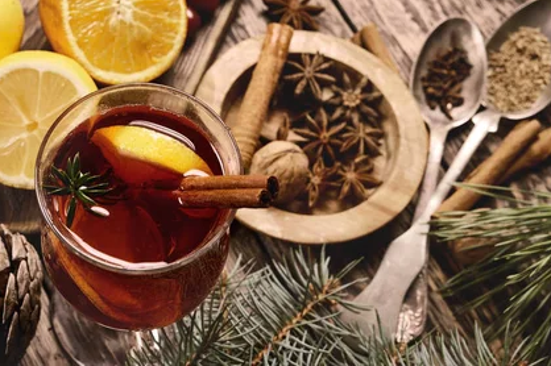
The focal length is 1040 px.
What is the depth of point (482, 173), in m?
0.528
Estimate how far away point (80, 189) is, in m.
0.394
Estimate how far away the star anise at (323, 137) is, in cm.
53.0
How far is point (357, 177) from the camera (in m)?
0.518
